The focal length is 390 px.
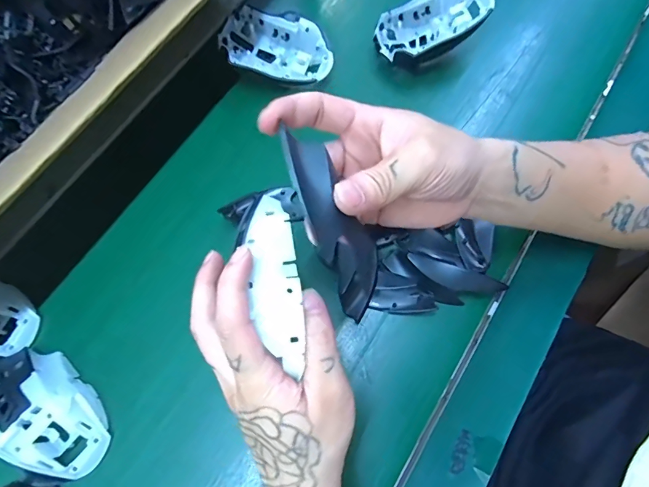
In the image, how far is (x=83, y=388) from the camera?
0.31 m

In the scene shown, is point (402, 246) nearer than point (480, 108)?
Yes

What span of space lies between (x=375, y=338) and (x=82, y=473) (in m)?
0.24

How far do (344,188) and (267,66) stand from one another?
0.928ft

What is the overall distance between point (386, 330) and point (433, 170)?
16.1 centimetres

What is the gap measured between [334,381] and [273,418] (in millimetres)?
38

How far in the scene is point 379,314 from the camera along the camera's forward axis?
1.075ft

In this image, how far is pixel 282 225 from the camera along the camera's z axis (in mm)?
233

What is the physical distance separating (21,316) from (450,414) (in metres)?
0.36

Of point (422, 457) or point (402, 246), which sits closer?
point (422, 457)

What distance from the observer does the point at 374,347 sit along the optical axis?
0.32 meters

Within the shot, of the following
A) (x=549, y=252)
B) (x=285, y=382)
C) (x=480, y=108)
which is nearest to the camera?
(x=285, y=382)

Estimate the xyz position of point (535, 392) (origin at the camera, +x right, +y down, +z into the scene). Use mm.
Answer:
(201, 142, 362)

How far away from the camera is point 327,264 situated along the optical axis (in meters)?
0.34

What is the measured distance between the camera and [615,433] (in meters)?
0.29

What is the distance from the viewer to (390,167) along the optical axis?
0.21 m

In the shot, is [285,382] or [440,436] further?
[440,436]

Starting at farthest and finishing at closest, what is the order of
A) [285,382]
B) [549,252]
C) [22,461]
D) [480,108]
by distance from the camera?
[480,108] > [549,252] > [22,461] > [285,382]

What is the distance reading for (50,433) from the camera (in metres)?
0.29

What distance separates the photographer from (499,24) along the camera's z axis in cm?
42.8

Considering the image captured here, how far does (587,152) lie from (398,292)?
0.17 meters

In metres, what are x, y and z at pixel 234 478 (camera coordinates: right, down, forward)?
(-0.068, 0.180, 0.293)

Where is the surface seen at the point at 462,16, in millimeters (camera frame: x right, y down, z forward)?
(140, -228, 397)
